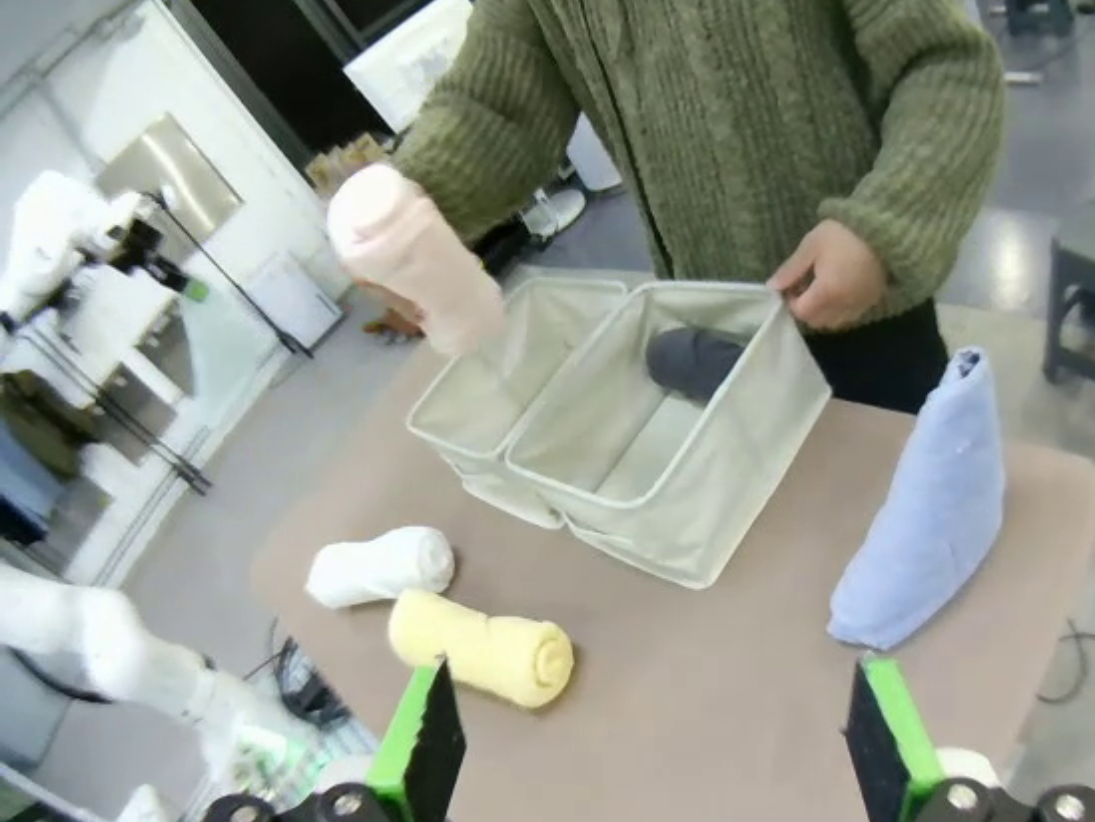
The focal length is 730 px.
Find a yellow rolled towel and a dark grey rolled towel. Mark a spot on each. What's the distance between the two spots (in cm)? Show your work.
Yellow rolled towel: at (479, 651), depth ≈ 69.9 cm
Dark grey rolled towel: at (693, 356), depth ≈ 80.7 cm
Gap in the image plane ≈ 38.0 cm
Depth gap = 80.7 − 69.9 = 10.8 cm
Distance = √(gap in the image plane² + depth gap²) = √(38.0² + 10.8²) = 39.5 cm
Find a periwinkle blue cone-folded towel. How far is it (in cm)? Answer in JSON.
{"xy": [920, 509], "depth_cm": 52.5}
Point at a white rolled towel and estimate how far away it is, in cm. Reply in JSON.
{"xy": [377, 565], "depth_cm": 85.5}
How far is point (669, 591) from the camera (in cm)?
72.6
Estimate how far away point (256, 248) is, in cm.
398.8
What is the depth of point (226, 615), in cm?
279.7
